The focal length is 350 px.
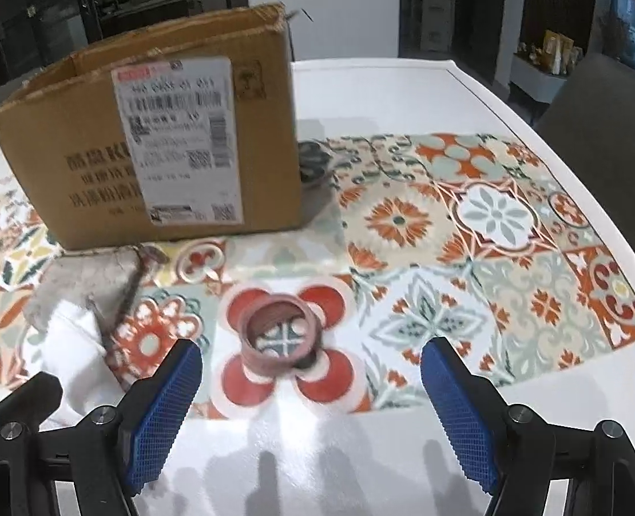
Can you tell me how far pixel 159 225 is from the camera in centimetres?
25.3

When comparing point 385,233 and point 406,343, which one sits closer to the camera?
point 406,343

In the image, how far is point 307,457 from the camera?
161 millimetres

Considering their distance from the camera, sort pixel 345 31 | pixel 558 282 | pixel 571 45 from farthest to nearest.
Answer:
pixel 571 45 > pixel 345 31 > pixel 558 282

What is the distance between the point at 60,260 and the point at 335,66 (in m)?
0.509

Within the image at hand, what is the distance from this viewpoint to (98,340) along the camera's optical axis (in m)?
0.188

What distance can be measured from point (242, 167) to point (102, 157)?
0.100m

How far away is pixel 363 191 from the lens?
30.0 cm

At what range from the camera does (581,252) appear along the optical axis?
0.240 meters

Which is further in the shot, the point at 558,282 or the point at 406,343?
the point at 558,282

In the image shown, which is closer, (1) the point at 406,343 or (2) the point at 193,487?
(2) the point at 193,487

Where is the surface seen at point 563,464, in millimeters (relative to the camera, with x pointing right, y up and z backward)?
(59, -50, -58)

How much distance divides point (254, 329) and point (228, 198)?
0.094 metres

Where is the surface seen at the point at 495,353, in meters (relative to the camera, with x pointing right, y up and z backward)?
(0.110, -0.059, -0.193)

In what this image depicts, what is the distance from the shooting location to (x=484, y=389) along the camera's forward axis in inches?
3.29

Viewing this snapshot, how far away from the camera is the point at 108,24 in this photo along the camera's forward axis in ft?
7.809

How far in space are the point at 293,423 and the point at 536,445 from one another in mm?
138

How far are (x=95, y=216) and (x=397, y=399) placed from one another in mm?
253

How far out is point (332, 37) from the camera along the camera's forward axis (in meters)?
1.200

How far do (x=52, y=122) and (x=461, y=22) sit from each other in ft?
11.498

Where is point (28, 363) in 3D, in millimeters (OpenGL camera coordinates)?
(-219, -83, -192)

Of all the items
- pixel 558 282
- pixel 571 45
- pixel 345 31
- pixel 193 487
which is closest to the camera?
pixel 193 487

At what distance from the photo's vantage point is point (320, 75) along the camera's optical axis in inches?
20.09
